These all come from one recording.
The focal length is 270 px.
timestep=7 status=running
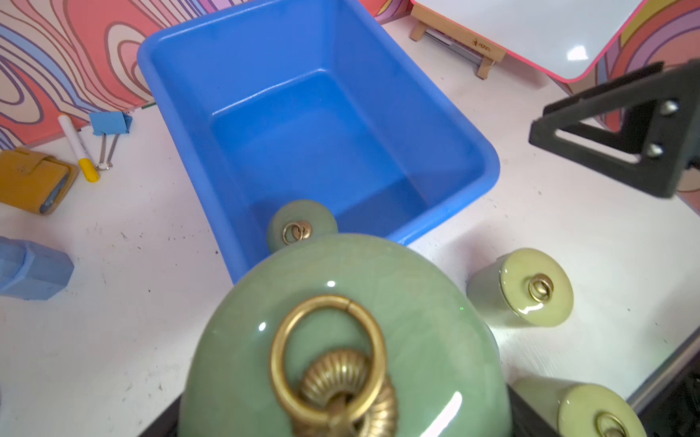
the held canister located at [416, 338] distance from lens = 2.5 in
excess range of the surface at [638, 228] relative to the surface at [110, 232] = 2.3 in
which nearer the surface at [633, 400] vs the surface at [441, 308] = the surface at [441, 308]
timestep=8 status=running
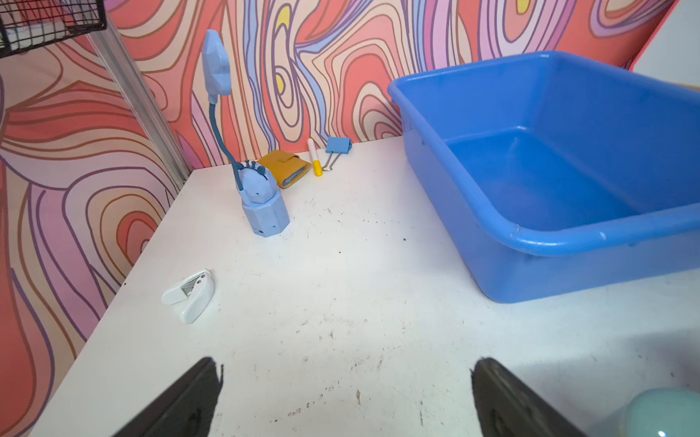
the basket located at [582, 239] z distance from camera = 7.3 in
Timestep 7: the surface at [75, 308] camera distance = 13.0 in
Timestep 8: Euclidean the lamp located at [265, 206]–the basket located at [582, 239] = 13.4 in
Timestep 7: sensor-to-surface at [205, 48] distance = 15.1 in
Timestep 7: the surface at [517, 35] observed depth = 19.1 in
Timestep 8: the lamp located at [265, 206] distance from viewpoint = 15.0 in
